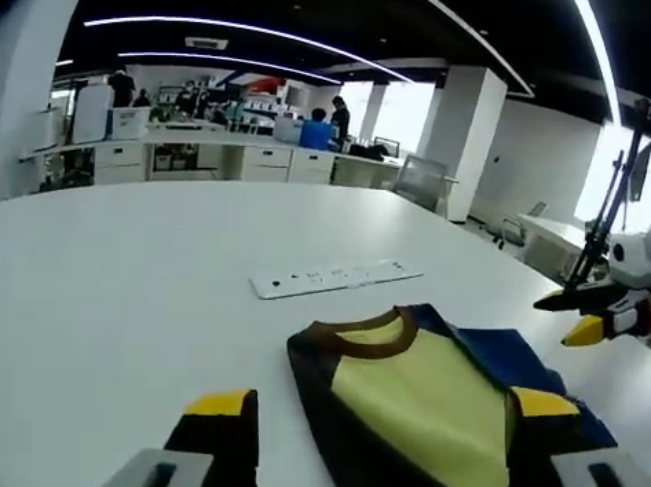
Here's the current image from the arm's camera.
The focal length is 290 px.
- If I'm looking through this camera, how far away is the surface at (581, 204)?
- 3214 millimeters
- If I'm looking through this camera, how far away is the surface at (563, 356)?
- 306 millimeters
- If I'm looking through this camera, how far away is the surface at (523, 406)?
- 70 millimeters
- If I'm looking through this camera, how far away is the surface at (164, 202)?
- 590 millimeters
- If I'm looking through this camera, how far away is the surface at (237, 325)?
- 292 millimeters
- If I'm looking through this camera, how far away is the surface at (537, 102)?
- 3635 millimeters
